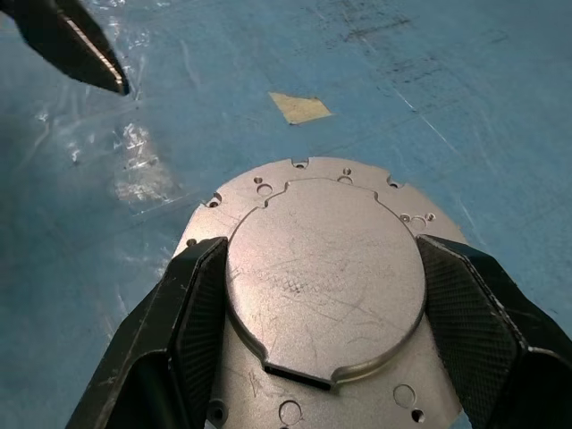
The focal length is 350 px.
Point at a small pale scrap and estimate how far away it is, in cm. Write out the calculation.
Position in the image: (298, 111)
Edges: (278, 107), (331, 114)
Apparent size = √((331 - 278)² + (114 - 107)²) = 53 px
True size ≈ 3.0 cm
Distance = focal length × true size / apparent size = 350 × 3.0 / 53 = 19.8 cm
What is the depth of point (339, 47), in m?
0.228
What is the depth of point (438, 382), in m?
0.081
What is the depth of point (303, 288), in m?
0.089
